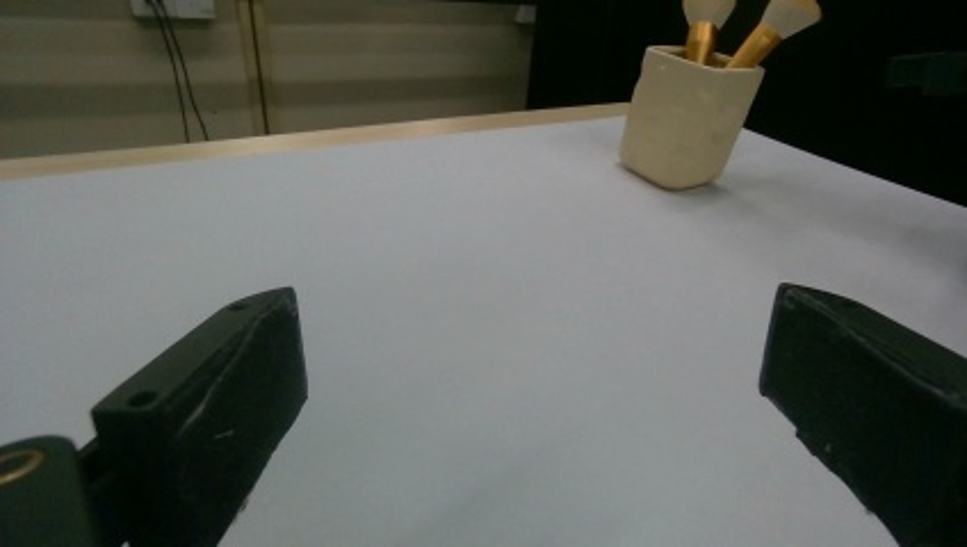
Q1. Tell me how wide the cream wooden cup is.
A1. Approx. 9.8 centimeters

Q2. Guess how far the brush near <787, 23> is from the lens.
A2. Approx. 39.2 centimeters

